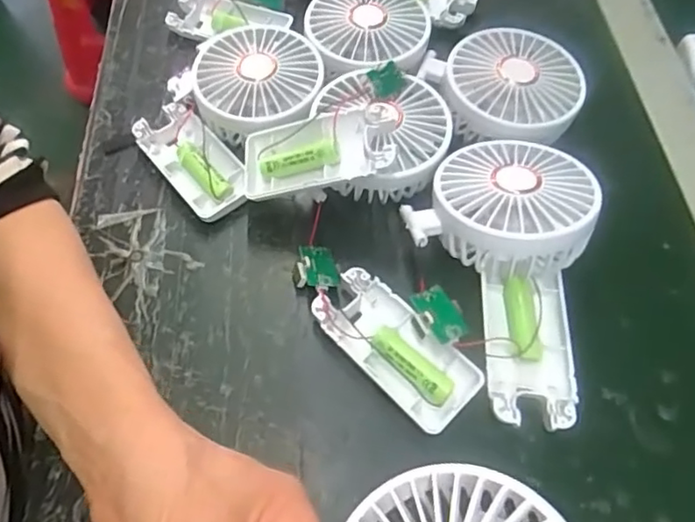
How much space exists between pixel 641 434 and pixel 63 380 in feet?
0.945

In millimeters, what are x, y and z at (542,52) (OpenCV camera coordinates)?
(129, -141, 414)

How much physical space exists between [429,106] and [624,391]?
7.58 inches

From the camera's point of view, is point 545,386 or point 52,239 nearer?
point 52,239

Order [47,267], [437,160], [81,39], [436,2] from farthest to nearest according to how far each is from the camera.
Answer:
[81,39]
[436,2]
[437,160]
[47,267]

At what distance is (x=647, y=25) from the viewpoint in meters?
0.485

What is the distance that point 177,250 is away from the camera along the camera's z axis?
0.374 metres

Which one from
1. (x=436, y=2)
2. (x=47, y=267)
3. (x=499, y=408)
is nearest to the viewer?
(x=47, y=267)

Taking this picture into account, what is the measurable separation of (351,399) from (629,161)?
25.7cm

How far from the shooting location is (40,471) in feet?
1.013

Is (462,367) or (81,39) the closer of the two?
(462,367)

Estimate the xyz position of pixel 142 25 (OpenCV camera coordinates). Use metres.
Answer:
(-0.169, -0.194, 0.473)

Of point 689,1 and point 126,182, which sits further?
point 689,1

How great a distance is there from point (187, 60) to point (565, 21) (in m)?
0.318

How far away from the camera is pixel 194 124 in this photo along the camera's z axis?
0.407m

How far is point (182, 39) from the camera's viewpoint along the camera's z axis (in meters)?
0.455

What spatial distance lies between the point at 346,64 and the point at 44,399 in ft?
0.893

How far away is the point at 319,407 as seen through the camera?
0.335 metres

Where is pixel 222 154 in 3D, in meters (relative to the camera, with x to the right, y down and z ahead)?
(-0.084, -0.070, 0.395)

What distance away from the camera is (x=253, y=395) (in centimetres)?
33.6

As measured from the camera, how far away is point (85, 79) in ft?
4.124

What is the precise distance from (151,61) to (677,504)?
0.428 m

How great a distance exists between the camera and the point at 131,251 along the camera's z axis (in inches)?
14.52
